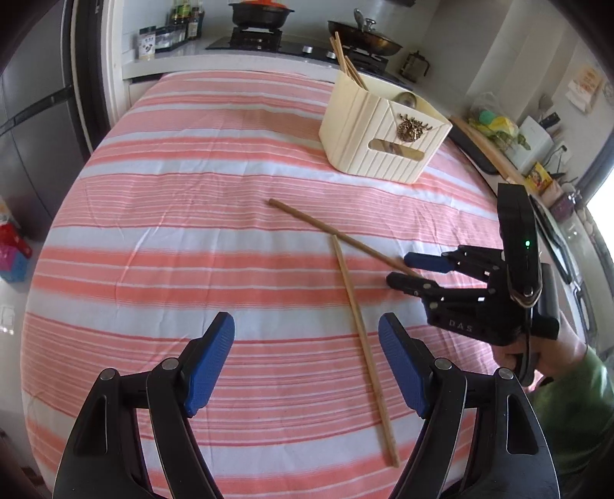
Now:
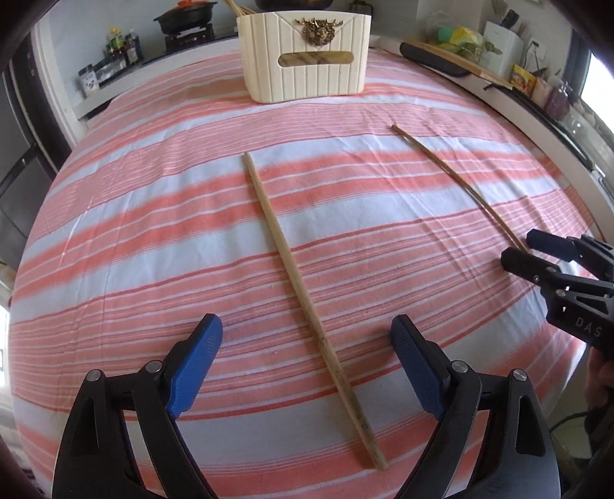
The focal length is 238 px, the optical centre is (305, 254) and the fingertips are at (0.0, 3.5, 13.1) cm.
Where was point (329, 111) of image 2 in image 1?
[392, 205]
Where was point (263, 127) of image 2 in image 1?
[344, 208]
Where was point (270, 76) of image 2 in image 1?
[356, 152]
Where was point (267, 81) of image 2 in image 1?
[351, 155]
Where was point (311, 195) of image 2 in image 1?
[379, 295]
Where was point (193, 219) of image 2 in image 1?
[293, 291]
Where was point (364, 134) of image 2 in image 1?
[414, 240]
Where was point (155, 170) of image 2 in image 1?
[244, 214]
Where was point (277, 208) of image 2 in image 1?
[359, 300]
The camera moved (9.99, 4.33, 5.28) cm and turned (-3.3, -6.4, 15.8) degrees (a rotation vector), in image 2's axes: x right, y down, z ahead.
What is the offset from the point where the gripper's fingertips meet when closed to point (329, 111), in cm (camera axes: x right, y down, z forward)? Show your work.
Same point in image 1: (392, 205)
Lens distortion: significant, but it mostly cancels in the depth
With the camera's turn undone = (392, 205) rotated by (3.3, 6.4, -15.8) degrees = (405, 161)
Shift in x = 405 - 329 = 76 px
Pixels from centre = 405 - 305 = 100 px
Depth = (focal length * move right - pixels from centre * move ahead) / shift = (238 * 9.99 - 100 * 5.28) / 76 = (2377.62 - 528) / 76 = 1849.62 / 76 = 24.3 cm
Right of the camera ≈ 2.9 cm
Down from the camera ≈ -16.8 cm
Offset = (right, down, depth) - fingertips = (2.9, -16.8, 24.3) - (0.0, 3.5, 13.1) = (2.9, -20.3, 11.2) cm
Between the fingers? no
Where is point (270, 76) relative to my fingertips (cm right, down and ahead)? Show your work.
Same point in image 1: (356, 152)
Lens distortion: too large to triangulate
Depth by eye ≈ 22.4 cm
Right of the camera ≈ -4.2 cm
Down from the camera ≈ -21.3 cm
Offset = (right, down, depth) - fingertips = (-4.2, -21.3, 22.4) - (0.0, 3.5, 13.1) = (-4.2, -24.8, 9.3) cm
Between the fingers? no
